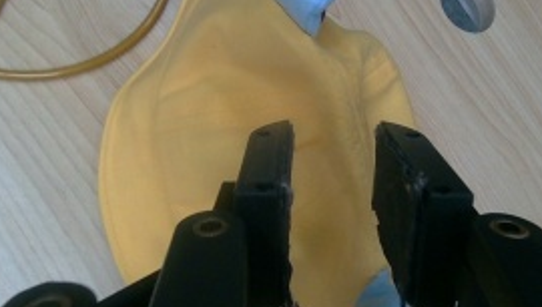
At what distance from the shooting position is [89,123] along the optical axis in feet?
0.80

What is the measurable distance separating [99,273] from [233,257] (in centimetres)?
19.4

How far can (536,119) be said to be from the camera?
32.3cm

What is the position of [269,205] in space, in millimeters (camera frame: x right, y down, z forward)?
(0, 9, 76)

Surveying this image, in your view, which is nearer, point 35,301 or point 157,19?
point 35,301

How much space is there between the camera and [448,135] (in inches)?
11.87

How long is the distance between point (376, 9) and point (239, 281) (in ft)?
0.93

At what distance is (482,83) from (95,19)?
26.9 centimetres

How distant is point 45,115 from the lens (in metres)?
0.24

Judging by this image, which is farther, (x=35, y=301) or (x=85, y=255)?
(x=85, y=255)

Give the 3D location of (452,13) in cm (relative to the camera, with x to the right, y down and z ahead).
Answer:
(13.9, -10.8, 32.4)

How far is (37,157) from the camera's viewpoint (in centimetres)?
23.5

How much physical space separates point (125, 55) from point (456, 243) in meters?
0.23

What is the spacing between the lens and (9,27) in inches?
9.58

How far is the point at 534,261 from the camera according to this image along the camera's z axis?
6.2 cm

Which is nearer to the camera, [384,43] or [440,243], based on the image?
[440,243]

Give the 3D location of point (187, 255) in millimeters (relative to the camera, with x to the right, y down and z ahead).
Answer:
(-12, 15, 65)

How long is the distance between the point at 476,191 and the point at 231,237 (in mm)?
275

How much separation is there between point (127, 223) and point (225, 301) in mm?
188

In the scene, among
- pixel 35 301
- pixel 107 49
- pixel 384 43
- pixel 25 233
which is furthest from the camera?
pixel 384 43

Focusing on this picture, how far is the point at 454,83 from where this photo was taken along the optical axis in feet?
1.02

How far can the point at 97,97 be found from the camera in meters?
0.25

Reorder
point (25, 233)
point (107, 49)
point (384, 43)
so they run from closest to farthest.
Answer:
point (25, 233)
point (107, 49)
point (384, 43)
